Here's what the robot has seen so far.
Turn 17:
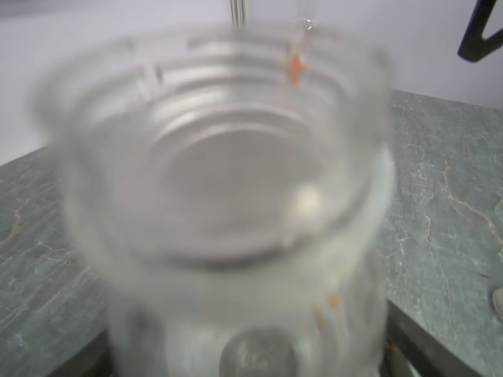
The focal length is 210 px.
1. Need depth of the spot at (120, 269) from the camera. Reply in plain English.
The spot at (120, 269) sits 210 millimeters from the camera.
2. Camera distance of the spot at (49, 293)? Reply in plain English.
The depth at the spot at (49, 293) is 198 millimeters.
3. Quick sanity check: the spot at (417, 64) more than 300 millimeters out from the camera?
yes
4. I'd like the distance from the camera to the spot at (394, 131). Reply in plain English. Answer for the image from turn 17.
Judging by eye, the spot at (394, 131) is 348 millimeters from the camera.
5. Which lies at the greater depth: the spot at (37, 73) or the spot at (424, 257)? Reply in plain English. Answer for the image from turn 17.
Seen from the camera, of the spot at (37, 73) and the spot at (424, 257) the further one is the spot at (37, 73).
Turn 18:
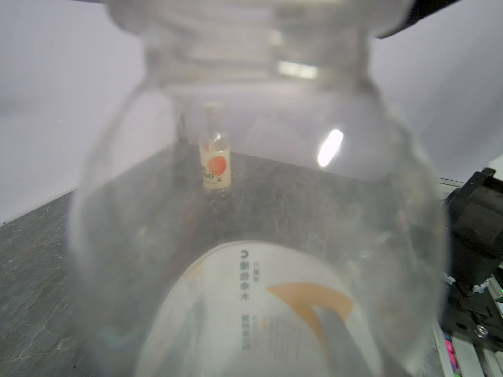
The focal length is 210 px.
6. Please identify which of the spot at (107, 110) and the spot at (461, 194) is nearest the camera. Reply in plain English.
Between the spot at (107, 110) and the spot at (461, 194), the one that comes first in depth is the spot at (461, 194).
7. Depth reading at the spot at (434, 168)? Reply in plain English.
The spot at (434, 168) has a depth from the camera of 550 millimeters.
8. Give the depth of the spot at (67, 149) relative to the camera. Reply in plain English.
Seen from the camera, the spot at (67, 149) lies at a depth of 518 millimeters.
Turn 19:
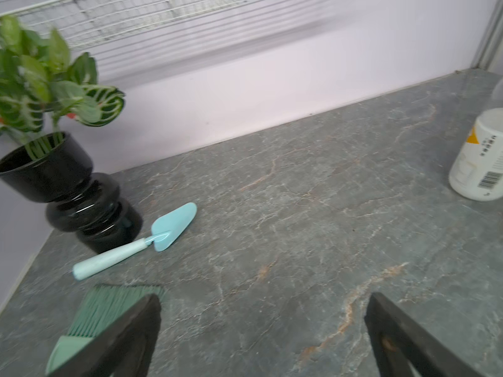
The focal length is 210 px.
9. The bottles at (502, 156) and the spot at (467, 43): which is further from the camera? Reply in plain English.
Between the bottles at (502, 156) and the spot at (467, 43), the greater distance from the camera belongs to the spot at (467, 43).
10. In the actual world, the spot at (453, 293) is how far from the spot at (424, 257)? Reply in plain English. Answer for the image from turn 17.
The distance of the spot at (453, 293) from the spot at (424, 257) is about 32 millimeters.
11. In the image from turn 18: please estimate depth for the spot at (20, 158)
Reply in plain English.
The spot at (20, 158) appears at a camera distance of 448 millimeters.
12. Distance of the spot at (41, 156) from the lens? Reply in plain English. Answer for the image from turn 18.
From the lens, the spot at (41, 156) is about 478 millimeters away.
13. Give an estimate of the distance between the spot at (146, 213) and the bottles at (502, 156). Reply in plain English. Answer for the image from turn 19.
The straight-line distance between the spot at (146, 213) and the bottles at (502, 156) is 560 millimeters.
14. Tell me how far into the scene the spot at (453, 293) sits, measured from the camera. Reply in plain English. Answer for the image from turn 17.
From the lens, the spot at (453, 293) is about 175 millimeters away.
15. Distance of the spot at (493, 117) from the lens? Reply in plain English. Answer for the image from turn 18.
From where the picture was taken, the spot at (493, 117) is about 468 millimeters away.
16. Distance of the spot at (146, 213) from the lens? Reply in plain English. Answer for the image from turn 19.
The photo places the spot at (146, 213) at a depth of 435 millimeters.
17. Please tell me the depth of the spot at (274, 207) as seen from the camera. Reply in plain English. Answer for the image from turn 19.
Relative to the camera, the spot at (274, 207) sits at a depth of 371 millimeters.
